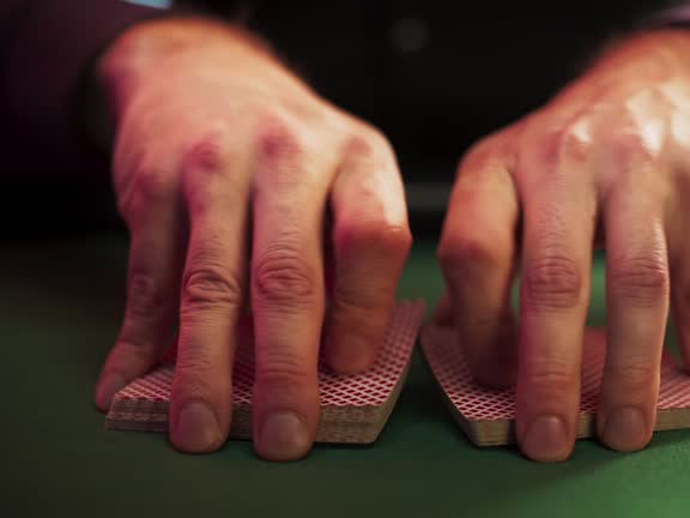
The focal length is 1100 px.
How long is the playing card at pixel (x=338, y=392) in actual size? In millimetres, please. 87 mm.
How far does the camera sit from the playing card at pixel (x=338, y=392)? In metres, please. 0.321 m.
